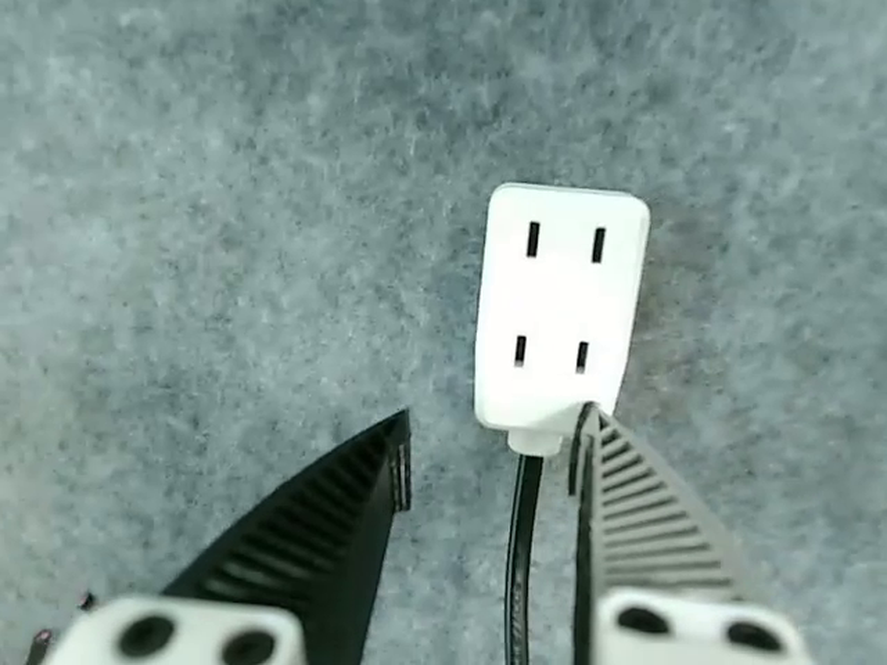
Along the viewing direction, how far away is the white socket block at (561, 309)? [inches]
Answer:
About 4.7 in.
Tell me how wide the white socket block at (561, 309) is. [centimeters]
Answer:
About 2.9 cm.
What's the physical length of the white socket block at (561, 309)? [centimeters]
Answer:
About 4.7 cm.
